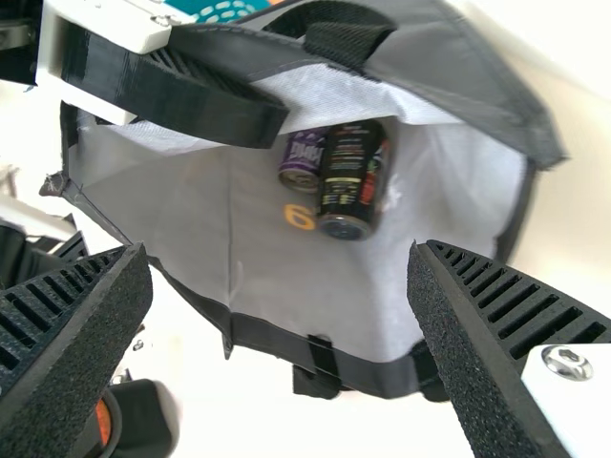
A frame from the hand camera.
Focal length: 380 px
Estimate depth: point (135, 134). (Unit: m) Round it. 0.19 m.
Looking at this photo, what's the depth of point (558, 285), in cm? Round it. 33 cm.
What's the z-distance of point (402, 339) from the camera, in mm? 286 mm.
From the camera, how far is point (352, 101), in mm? 185 mm.
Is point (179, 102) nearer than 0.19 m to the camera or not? Yes.
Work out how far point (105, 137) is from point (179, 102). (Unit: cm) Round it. 7 cm.
